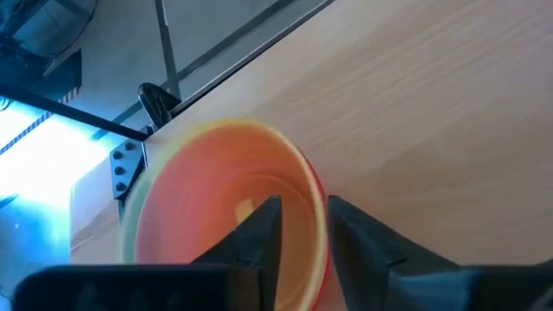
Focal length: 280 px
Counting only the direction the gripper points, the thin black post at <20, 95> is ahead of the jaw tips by 110mm.
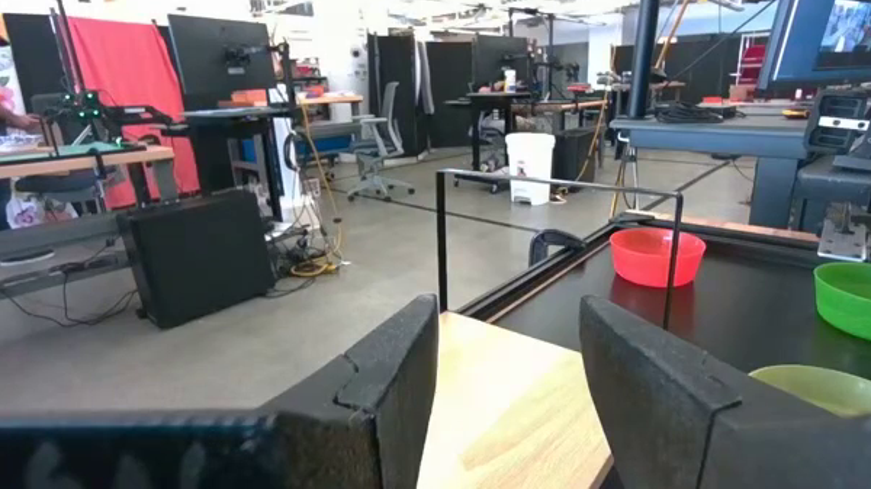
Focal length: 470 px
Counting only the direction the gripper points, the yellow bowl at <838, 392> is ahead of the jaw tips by 180mm.
